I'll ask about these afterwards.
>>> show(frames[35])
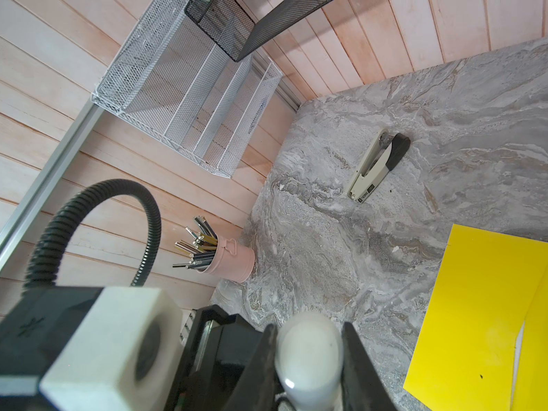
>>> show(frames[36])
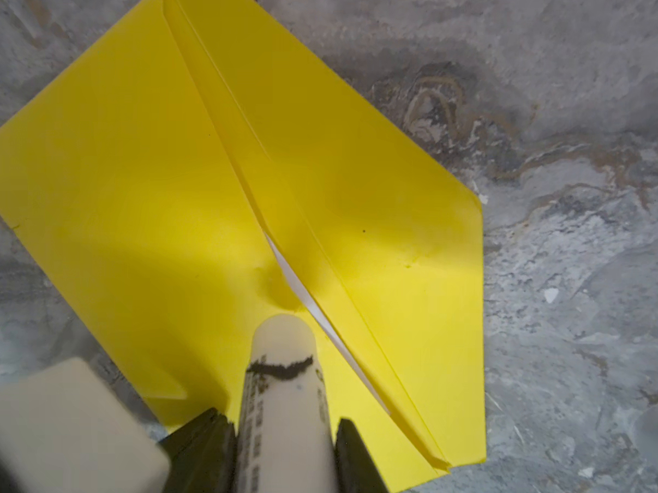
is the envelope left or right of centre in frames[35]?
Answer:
right
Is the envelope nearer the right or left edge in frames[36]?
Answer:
left
